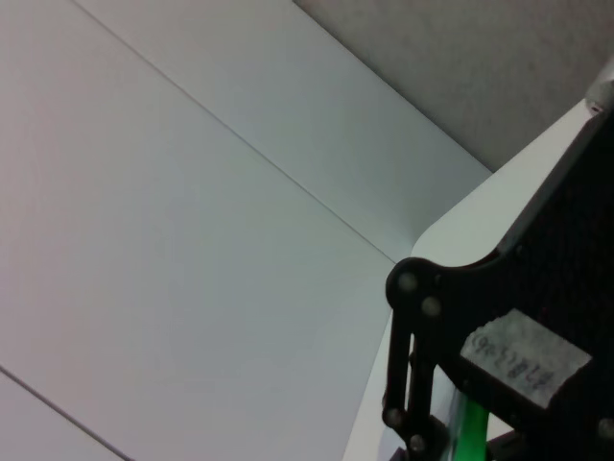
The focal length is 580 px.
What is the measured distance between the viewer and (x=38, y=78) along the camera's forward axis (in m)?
0.59

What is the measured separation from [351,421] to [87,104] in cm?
42.4

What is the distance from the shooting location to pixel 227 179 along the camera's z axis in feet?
2.21

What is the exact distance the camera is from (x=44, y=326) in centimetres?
46.3

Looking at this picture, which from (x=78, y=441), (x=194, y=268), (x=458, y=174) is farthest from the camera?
(x=458, y=174)

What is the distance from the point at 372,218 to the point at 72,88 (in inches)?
15.86

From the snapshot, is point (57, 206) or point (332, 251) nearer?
point (57, 206)

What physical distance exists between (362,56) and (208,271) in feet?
1.93

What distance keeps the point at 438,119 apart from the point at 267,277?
1.848 ft

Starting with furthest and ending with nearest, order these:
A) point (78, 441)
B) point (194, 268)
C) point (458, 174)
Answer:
point (458, 174)
point (194, 268)
point (78, 441)

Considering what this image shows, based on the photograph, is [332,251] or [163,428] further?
[332,251]

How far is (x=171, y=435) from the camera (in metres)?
0.47

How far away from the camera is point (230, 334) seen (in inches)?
22.07

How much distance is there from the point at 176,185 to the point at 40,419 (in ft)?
0.91

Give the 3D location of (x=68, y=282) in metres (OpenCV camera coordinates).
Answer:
(-0.194, 0.042, 0.494)

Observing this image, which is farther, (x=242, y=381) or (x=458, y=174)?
(x=458, y=174)

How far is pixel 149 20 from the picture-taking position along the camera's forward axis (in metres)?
0.75

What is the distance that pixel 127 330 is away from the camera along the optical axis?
50.2 cm

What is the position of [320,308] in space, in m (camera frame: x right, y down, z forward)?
(0.023, 0.084, 0.648)

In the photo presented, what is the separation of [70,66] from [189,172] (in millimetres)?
166

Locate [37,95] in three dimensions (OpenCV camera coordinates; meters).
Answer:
(-0.258, -0.135, 0.580)

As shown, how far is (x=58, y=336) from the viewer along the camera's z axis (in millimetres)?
465

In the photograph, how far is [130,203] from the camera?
0.58 meters
